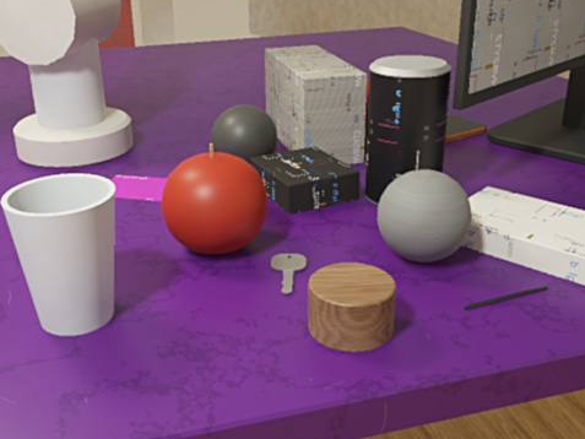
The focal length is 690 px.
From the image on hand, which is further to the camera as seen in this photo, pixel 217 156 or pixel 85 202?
pixel 217 156

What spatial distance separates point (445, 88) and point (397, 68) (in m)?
0.04

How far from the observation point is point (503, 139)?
746mm

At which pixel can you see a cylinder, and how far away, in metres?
[351, 307], 0.396 metres

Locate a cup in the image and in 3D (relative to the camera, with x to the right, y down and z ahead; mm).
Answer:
(66, 248), at (-131, 17, 393)

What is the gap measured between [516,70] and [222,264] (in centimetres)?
30.6

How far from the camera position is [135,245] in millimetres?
538

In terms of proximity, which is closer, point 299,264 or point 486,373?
point 486,373

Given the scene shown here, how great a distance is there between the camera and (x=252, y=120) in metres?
0.65

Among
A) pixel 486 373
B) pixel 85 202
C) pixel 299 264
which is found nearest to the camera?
pixel 486 373

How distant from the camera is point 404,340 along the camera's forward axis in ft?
1.38

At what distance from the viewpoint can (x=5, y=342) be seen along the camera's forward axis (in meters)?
0.42

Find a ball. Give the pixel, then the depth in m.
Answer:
(244, 133), 0.644 m

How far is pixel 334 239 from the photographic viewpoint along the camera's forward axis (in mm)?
546

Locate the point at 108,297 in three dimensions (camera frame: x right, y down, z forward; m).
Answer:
(-0.117, 0.049, 0.431)

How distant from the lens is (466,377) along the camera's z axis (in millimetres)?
390

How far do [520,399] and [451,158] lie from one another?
1.149ft

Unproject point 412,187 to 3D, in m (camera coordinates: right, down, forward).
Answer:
(0.083, -0.023, 0.481)

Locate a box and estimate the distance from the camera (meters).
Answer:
(317, 101), 0.666 meters

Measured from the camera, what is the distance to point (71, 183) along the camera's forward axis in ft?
1.44

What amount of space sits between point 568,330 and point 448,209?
106mm
